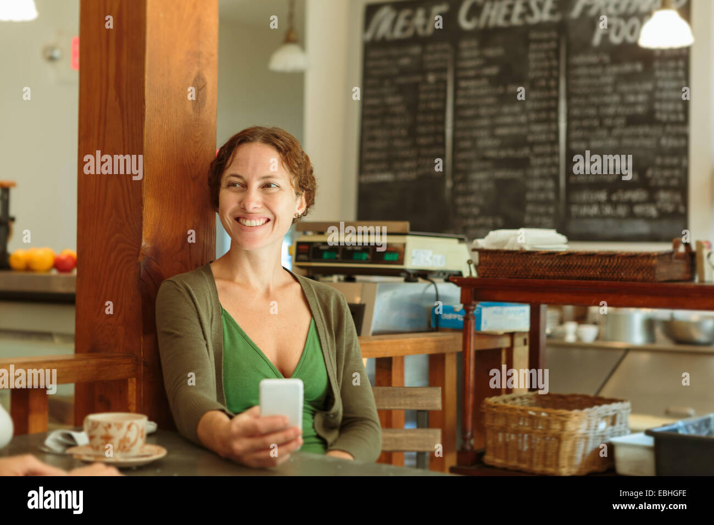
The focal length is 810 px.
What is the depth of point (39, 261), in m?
3.756
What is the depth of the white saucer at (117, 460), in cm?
114.6
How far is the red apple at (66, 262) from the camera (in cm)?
383.2
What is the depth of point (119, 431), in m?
1.152
